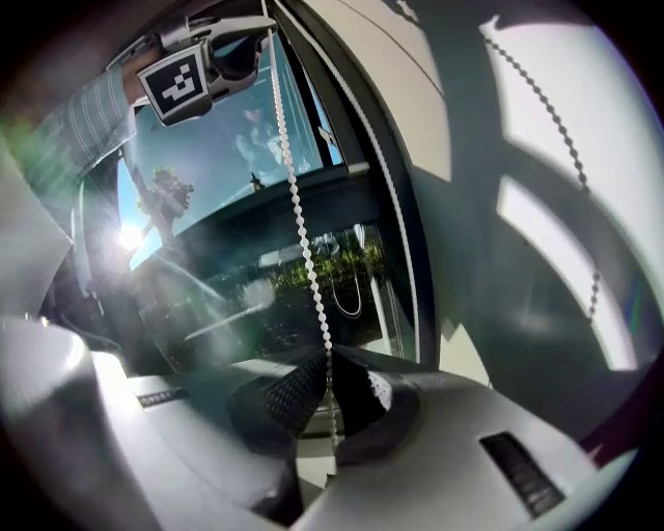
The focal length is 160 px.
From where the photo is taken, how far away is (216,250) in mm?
243

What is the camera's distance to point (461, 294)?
15.3 cm

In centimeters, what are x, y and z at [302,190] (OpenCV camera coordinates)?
(-4.4, -11.4, 21.9)

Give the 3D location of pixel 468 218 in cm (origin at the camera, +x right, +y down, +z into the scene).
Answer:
(12.7, -4.5, 11.6)

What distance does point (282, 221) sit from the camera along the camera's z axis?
0.233 meters

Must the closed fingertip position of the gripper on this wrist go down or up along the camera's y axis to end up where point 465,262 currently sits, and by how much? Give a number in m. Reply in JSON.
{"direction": "up", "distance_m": 0.057}

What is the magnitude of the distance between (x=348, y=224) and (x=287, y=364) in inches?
8.14

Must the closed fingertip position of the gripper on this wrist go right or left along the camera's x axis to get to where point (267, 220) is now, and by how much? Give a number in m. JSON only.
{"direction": "left", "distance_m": 0.095}

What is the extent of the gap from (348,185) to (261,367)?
239 mm

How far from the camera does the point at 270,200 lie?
0.725 feet

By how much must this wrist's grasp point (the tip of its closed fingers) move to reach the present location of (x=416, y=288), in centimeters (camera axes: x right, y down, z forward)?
(13.2, -2.0, 10.8)

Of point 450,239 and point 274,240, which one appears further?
point 274,240

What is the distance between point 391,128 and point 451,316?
10.79 inches

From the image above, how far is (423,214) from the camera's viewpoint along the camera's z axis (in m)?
0.186

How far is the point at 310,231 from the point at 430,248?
177 mm

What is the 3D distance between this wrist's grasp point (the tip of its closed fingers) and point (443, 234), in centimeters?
17.5

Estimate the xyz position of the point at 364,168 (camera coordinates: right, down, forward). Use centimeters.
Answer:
(4.8, -14.3, 20.5)

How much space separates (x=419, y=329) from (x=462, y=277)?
0.403ft

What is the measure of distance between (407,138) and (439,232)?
125mm

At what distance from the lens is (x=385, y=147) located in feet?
0.579

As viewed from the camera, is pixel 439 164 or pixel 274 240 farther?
pixel 274 240

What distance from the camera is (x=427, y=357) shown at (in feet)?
0.785

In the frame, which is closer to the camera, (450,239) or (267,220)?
(450,239)

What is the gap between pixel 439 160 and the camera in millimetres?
122

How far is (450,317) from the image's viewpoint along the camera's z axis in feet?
0.600
